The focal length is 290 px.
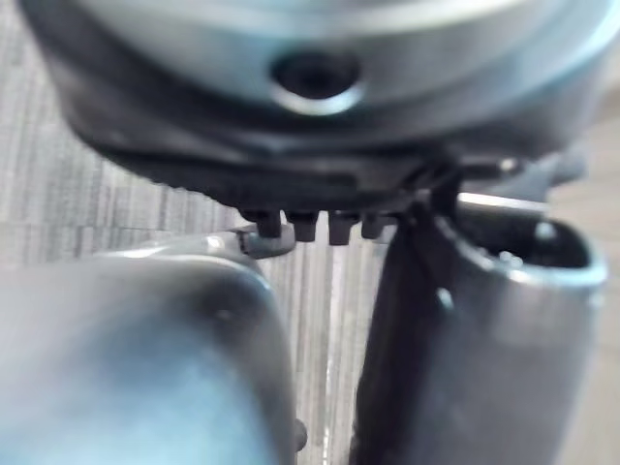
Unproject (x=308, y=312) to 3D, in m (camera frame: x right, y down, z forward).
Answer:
(-0.033, 0.149, 0.662)

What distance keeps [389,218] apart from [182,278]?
0.220ft

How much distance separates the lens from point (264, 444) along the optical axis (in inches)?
2.78

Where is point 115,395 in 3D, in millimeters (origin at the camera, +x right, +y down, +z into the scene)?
(-38, 27, 52)

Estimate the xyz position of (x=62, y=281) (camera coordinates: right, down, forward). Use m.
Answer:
(-0.071, 0.009, 0.078)

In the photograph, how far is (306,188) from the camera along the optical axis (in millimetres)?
62

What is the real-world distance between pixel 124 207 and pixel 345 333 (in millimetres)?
530

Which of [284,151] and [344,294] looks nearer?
[284,151]

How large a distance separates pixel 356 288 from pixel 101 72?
0.65 metres

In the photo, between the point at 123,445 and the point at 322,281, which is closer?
the point at 123,445

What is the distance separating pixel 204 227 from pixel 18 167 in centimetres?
33.1

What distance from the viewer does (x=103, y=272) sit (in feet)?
0.28

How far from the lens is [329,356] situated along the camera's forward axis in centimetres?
68.3

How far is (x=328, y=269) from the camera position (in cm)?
66.0

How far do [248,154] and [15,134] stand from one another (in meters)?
0.72

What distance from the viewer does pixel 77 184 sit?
0.52m

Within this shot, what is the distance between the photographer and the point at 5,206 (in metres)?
0.51

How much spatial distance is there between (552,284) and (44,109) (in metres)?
0.74

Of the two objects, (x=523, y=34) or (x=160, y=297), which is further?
(x=160, y=297)

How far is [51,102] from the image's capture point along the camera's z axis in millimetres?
501

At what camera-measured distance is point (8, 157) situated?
1.633ft

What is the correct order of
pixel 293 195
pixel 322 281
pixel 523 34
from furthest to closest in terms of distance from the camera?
pixel 322 281
pixel 293 195
pixel 523 34

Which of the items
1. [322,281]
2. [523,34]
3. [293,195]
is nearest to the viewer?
[523,34]
